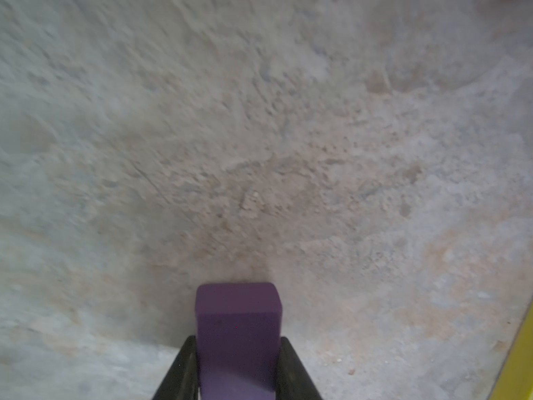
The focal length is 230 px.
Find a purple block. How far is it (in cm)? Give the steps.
Position in the image: (236, 309)
Edge pixels: (197, 346), (279, 346)
Span in the image = 279 − 197 = 82 px
Actual span ≈ 2.7 cm
Distance from the camera = focal length × actual span ÷ span in the image = 230 × 2.7 ÷ 82 = 7.6 cm
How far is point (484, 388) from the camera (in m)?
0.128
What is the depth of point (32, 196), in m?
0.067
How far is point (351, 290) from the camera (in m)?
0.093
